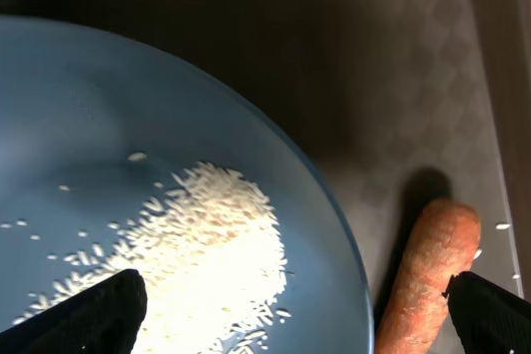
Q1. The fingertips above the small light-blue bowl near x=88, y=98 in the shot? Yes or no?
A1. No.

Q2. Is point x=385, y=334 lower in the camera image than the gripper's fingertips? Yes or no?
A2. Yes.

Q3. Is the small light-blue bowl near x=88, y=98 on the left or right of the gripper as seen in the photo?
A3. Left.

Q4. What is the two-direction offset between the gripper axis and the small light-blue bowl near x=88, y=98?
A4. Left by 0.079 m, then up by 0.044 m.

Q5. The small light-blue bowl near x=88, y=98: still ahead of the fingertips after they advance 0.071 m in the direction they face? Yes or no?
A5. No.

